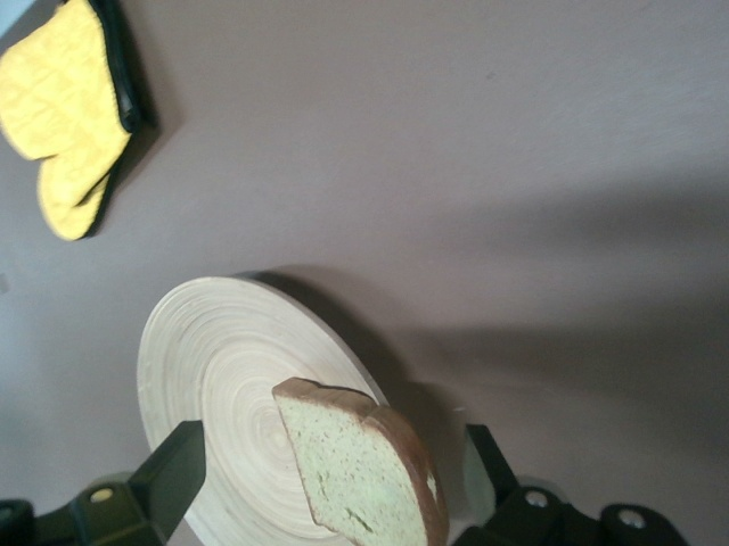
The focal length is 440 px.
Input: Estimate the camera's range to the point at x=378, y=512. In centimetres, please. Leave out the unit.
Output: 27.0
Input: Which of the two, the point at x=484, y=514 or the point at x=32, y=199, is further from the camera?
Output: point at x=32, y=199
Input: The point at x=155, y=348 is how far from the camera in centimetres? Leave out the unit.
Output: 40.2
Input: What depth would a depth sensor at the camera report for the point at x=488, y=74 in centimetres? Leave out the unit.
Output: 23.8
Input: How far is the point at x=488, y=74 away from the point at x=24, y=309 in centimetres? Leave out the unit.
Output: 73.9
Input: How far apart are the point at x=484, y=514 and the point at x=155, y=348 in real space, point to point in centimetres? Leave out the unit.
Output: 36.1
